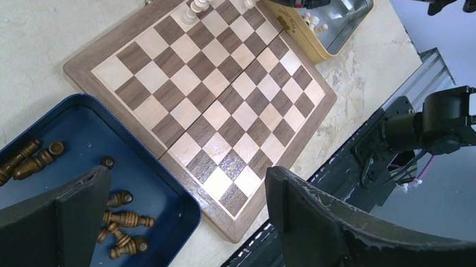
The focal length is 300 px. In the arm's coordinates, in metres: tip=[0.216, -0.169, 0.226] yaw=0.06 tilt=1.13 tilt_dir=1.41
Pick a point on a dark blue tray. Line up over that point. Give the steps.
Dark blue tray: at (79, 123)
Spot straight below the gripper: (122, 186)
Offset right in the picture ≈ -0.052 m
Offset up in the picture ≈ 0.066 m
Picture right, in the arm's axes = (cos(yaw), sin(yaw)) = (cos(0.06), sin(0.06)) = (0.998, 0.060)
Picture up, in the arm's axes = (-sin(yaw), cos(yaw)) = (-0.060, 0.998)
Move = offset right × picture right + offset up × picture up = -0.052 × (0.998, 0.060) + 0.066 × (-0.060, 0.998) = (-0.056, 0.063) m
Goal = tip + move = (0.216, -0.169) + (-0.056, 0.063) = (0.160, -0.106) m
Distance to move = √((-0.056)² + 0.063²) = 0.084 m
Lined up before the move (within 0.02 m)? 0.084 ≥ 0.02, so no
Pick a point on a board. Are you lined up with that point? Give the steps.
Board: at (215, 90)
Spot straight below the gripper: (122, 186)
Offset right in the picture ≈ 0.105 m
Offset up in the picture ≈ 0.122 m
Picture right, in the arm's axes = (cos(yaw), sin(yaw)) = (cos(0.06), sin(0.06)) = (0.998, 0.060)
Picture up, in the arm's axes = (-sin(yaw), cos(yaw)) = (-0.060, 0.998)
Move = offset right × picture right + offset up × picture up = 0.105 × (0.998, 0.060) + 0.122 × (-0.060, 0.998) = (0.097, 0.128) m
Goal = tip + move = (0.216, -0.169) + (0.097, 0.128) = (0.313, -0.041) m
Distance to move = √(0.097² + 0.128²) = 0.161 m
Lined up (within 0.02 m)? 0.161 ≥ 0.02, so no
